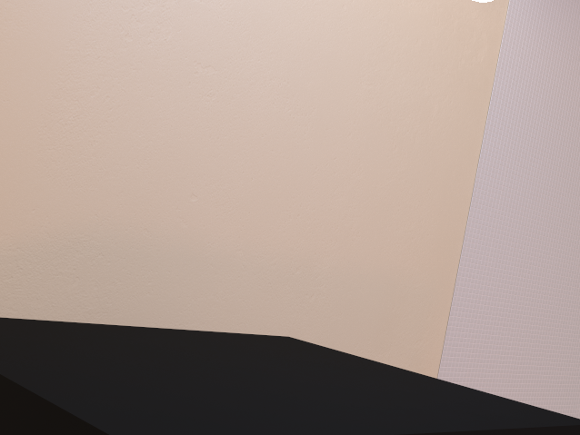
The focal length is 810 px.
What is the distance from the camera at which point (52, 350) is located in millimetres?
1219

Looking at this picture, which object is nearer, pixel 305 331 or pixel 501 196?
pixel 305 331

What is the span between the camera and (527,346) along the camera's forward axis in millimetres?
3151

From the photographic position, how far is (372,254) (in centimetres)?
253

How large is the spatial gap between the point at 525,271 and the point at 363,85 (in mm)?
1132

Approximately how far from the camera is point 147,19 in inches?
77.5

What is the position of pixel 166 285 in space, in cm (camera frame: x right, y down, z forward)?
(-31, 17, 206)

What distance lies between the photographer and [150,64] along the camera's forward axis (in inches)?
77.9

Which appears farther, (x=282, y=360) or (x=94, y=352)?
(x=282, y=360)

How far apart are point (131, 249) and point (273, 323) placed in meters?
0.51

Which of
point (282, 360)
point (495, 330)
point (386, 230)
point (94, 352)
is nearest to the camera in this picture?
point (94, 352)

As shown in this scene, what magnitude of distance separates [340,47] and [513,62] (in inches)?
34.5

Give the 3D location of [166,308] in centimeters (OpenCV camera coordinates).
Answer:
(-31, 23, 207)

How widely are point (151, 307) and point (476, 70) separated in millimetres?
1456

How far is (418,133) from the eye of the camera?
2620mm

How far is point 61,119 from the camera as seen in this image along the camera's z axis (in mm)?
1848

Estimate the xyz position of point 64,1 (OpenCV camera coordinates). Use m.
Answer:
(-0.50, -0.48, 1.83)

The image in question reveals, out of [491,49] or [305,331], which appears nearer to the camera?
[305,331]

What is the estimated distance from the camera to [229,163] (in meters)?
2.15

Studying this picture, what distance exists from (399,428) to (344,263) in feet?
4.69

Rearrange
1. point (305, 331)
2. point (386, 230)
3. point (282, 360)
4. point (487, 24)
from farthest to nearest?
point (487, 24) → point (386, 230) → point (305, 331) → point (282, 360)

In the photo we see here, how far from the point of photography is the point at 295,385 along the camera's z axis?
4.06 ft

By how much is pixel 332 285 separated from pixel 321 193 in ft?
0.93
